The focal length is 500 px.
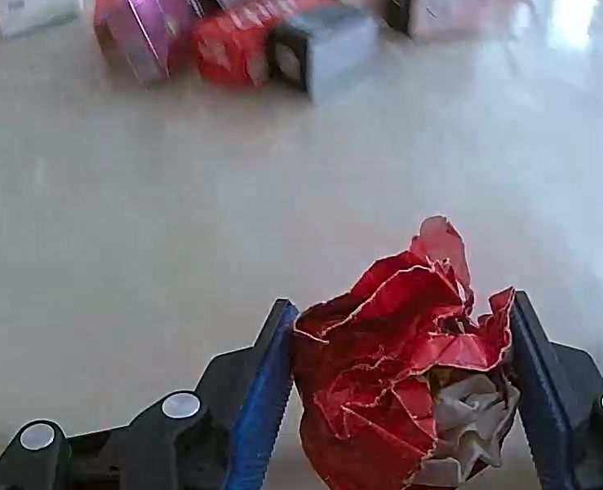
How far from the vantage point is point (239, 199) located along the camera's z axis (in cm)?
24.0

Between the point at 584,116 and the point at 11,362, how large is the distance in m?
0.353

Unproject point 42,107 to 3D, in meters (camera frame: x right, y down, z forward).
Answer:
(-0.186, -0.089, 0.310)

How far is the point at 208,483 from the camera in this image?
7.2cm

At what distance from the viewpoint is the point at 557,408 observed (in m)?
0.076

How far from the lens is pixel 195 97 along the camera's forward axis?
0.307 m

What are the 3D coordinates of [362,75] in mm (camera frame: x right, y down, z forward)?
(39, -114, 322)

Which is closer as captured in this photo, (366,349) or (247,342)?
(366,349)

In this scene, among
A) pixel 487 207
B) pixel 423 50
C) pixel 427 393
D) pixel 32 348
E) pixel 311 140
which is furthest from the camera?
pixel 423 50

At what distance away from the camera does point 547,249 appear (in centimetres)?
21.0

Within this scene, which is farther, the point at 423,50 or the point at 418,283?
the point at 423,50

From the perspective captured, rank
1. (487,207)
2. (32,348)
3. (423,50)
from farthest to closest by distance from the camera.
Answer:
(423,50), (487,207), (32,348)

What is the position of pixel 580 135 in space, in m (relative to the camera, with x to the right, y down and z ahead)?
(0.172, -0.066, 0.272)

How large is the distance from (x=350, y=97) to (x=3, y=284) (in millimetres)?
227

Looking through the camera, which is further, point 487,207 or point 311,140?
point 311,140

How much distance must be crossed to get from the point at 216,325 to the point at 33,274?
9.4cm

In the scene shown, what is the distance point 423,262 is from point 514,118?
22.0cm

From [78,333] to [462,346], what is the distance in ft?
0.506

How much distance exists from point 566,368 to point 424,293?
0.035m

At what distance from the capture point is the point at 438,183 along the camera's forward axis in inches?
9.64

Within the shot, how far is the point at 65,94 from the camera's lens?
32.0 cm

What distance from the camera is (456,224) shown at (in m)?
0.224

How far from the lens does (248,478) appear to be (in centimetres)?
8.0
